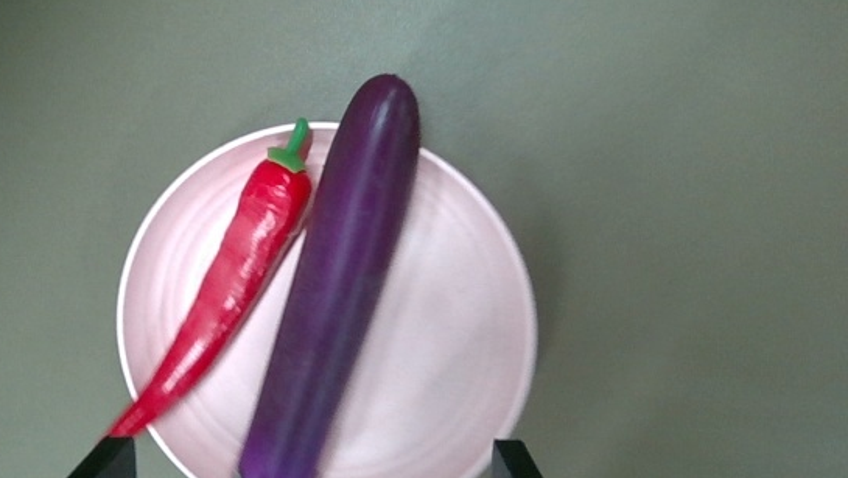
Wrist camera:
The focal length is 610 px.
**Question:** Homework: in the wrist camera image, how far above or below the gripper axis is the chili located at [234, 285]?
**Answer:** Around 23 mm up, I think.

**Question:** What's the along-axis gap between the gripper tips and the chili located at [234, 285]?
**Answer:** About 119 mm, forward only.

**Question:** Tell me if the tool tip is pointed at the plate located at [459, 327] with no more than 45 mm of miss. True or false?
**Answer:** False.

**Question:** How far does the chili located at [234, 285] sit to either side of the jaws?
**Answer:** About 46 mm to the left.

